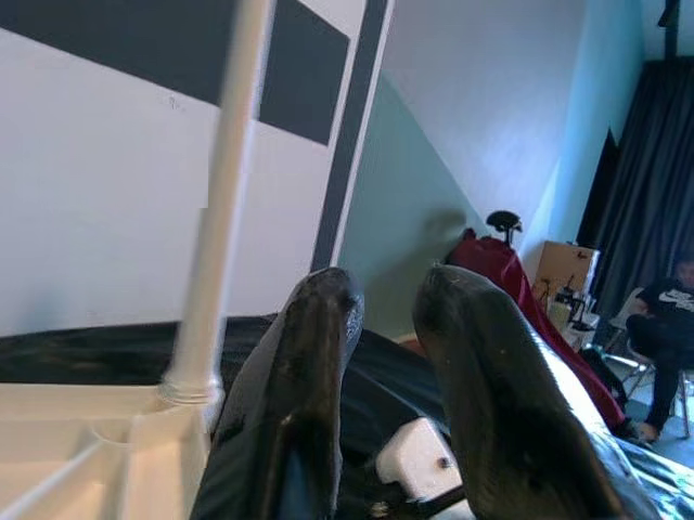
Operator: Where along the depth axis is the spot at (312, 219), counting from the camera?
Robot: It's roughly 872 millimeters from the lens.
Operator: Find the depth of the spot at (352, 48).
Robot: Estimated at 849 millimeters.
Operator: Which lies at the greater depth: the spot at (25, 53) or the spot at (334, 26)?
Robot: My answer is the spot at (334, 26).
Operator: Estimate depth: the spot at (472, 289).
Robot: That's 79 millimeters.
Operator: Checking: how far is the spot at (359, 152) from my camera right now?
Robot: It's roughly 921 millimeters from the lens.
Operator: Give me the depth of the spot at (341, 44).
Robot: I'd say 829 millimeters.
